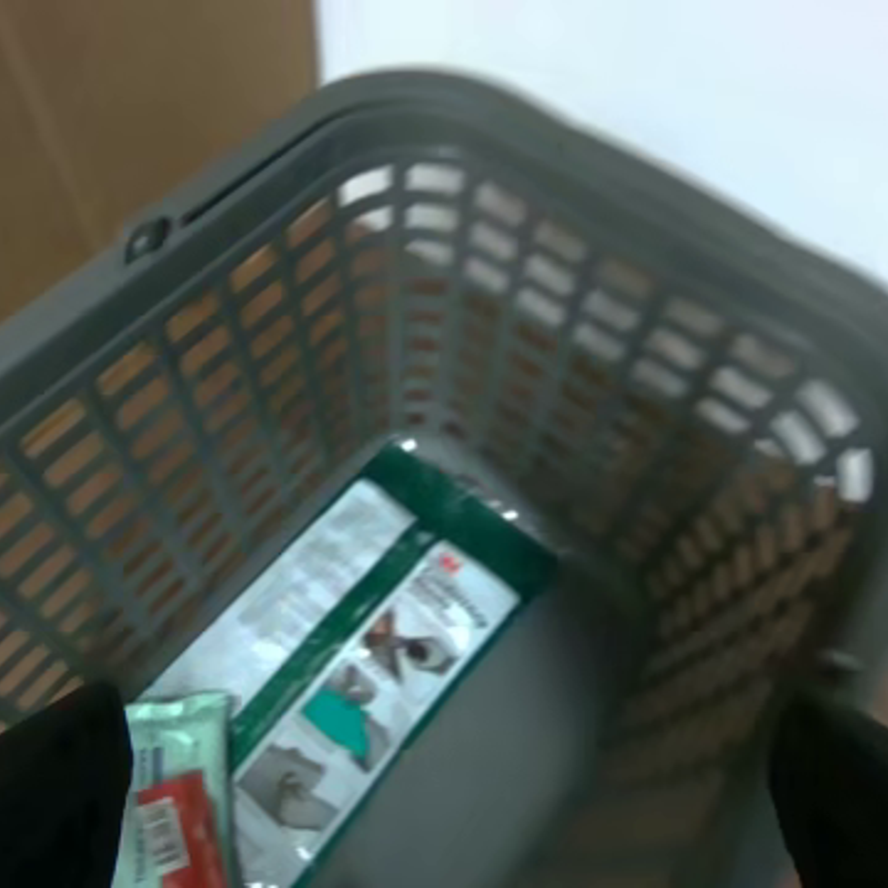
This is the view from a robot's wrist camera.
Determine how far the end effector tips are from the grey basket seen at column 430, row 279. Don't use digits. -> Thirty-seven centimetres
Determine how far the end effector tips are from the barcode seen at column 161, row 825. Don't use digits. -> Thirty-six centimetres
